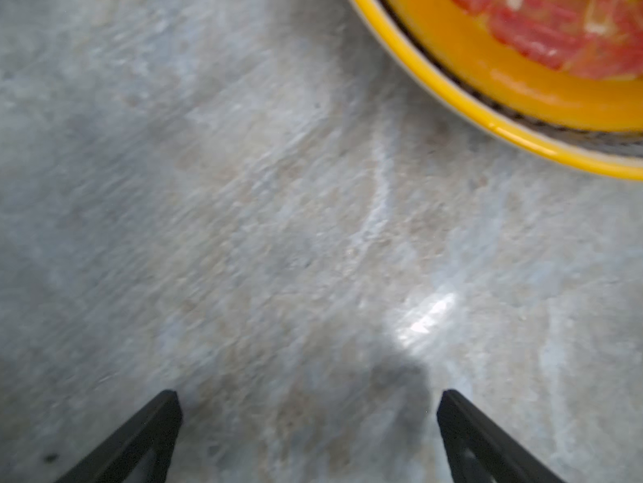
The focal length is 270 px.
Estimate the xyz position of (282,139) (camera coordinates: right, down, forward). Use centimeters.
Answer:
(-1.5, -3.5, 10.1)

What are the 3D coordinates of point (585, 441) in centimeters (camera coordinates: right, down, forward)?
(10.3, 7.3, 11.0)

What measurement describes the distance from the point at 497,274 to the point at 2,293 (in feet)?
0.589

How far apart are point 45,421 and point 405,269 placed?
0.137m

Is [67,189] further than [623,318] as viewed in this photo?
No

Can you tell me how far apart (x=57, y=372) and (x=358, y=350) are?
106 millimetres

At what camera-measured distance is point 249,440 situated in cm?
9.6

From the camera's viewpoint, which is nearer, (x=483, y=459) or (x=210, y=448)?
(x=483, y=459)

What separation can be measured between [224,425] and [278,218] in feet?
0.236

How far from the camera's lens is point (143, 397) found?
9.3cm

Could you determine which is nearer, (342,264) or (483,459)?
(483,459)

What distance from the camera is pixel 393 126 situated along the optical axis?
0.106 meters

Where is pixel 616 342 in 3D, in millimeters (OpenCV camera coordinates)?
(117, 37, 113)

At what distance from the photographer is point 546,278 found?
110mm

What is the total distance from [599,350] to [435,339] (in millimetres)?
68

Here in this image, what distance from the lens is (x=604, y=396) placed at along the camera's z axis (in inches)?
4.38

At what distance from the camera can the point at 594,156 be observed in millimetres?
80

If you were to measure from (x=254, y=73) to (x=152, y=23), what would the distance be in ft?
0.133

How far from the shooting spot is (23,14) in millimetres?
94

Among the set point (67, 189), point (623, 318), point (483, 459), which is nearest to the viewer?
point (483, 459)

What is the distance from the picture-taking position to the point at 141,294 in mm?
94

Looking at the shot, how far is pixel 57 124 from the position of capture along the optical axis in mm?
94

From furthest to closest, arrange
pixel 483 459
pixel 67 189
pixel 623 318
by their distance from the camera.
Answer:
pixel 623 318 > pixel 67 189 > pixel 483 459
